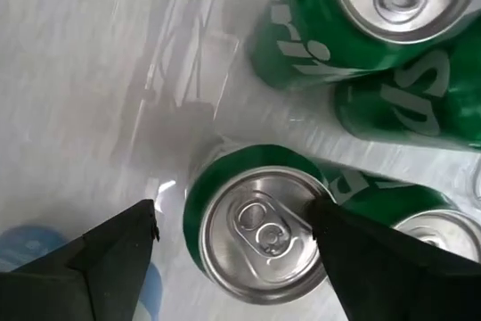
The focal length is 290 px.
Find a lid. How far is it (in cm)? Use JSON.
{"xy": [257, 244], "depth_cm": 10.7}
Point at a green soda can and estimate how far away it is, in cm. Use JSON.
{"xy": [418, 105], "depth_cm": 14.2}
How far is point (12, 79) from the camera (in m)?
0.216
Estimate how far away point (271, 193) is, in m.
0.106
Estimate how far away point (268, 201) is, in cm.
10.6
